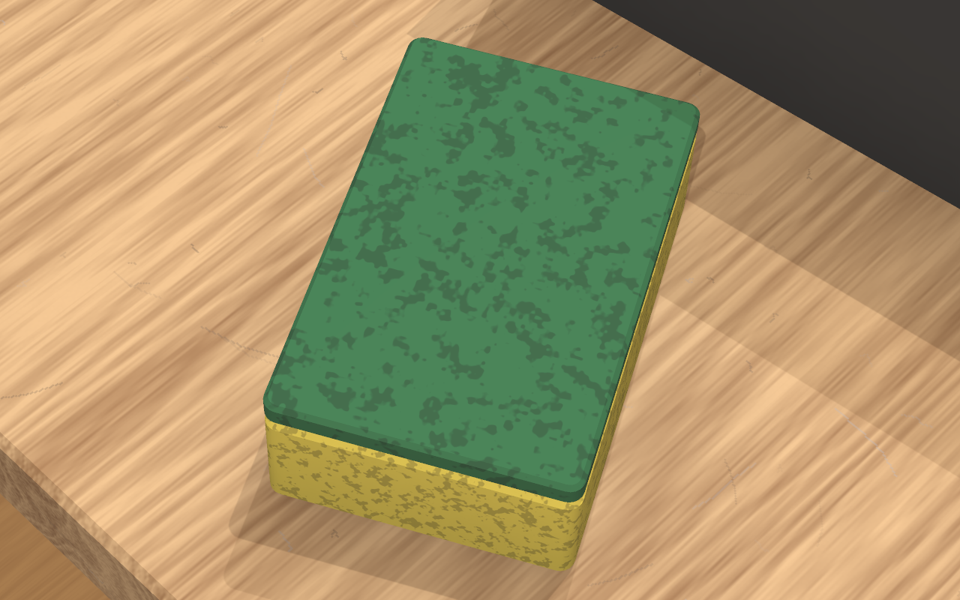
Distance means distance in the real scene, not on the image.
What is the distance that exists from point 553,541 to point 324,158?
117 mm

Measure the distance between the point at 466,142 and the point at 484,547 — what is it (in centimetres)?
8.5

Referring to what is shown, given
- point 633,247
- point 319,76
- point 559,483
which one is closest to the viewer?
point 559,483

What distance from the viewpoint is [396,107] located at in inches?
19.35

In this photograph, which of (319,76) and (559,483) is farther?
(319,76)

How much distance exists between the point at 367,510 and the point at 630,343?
63mm

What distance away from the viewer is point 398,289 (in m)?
0.465

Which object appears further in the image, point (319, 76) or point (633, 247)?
point (319, 76)

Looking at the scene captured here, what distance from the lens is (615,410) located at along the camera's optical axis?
471 millimetres

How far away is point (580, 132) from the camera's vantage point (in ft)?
1.605

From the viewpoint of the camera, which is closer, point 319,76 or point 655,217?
point 655,217

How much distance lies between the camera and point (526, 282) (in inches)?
18.39

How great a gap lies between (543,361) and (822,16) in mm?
111

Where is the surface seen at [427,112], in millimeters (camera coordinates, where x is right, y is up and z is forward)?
(-11, 40, 491)

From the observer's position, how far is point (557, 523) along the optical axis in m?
0.452

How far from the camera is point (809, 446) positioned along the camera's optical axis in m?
0.488

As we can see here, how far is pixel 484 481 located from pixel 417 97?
9.1 cm

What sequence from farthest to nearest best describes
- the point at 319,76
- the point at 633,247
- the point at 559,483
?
the point at 319,76, the point at 633,247, the point at 559,483

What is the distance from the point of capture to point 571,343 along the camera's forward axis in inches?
18.07

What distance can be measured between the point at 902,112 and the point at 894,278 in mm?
37

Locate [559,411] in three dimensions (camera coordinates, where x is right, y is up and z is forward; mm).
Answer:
(16, -22, 450)

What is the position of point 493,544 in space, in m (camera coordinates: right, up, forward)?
(0.003, -0.049, 0.466)

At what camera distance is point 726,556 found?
1.552ft
